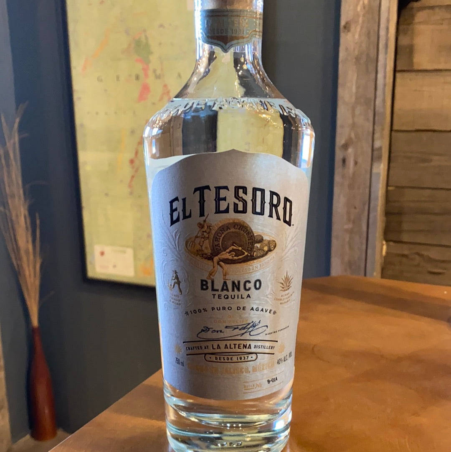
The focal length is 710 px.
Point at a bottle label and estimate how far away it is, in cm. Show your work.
Location: (229, 272)
Opposite edges: (227, 399), (233, 149)
Size in pixels = sqrt((233 - 227)^2 + (399 - 149)^2) = 250 px
Real size: about 13.5 cm
Depth = focal length * real size / size in pixels = 710 * 13.5 / 250 = 38.3 cm
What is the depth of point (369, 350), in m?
0.515
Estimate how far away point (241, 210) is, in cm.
37.4
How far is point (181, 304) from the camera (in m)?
0.392
